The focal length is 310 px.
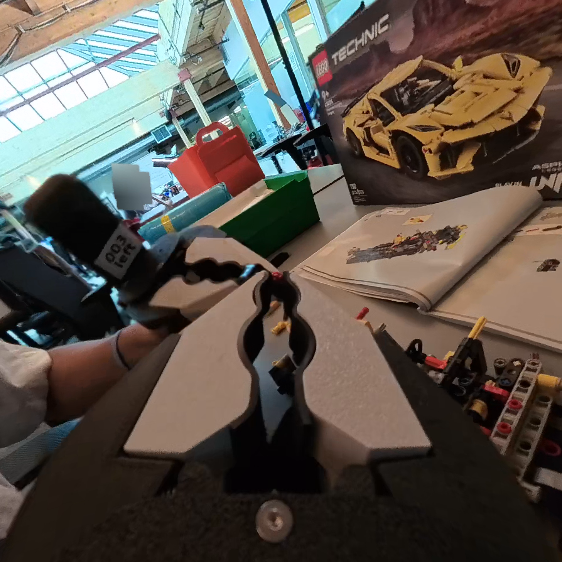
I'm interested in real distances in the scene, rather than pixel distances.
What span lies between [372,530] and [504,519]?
2.4cm

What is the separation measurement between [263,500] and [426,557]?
1.00 inches

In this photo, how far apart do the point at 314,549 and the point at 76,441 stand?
0.172 feet

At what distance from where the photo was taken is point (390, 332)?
0.953 ft

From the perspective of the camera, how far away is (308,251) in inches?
21.94

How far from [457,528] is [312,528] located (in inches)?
0.98

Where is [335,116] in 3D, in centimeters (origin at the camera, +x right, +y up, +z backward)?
(9.5, 27.6, -56.4)

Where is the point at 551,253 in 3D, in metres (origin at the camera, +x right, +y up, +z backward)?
(0.240, 0.021, -0.278)

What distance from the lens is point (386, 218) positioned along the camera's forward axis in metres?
0.518

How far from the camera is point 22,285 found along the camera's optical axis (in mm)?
1170

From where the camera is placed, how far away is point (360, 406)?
7.0cm

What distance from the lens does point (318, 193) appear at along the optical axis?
0.867 meters

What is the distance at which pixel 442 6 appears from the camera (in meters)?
0.352

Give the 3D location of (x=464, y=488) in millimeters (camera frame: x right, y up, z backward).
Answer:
(34, -39, -54)

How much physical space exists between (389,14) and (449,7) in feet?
0.262

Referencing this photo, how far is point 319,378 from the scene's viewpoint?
78mm

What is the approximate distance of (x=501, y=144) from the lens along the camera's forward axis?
1.205ft
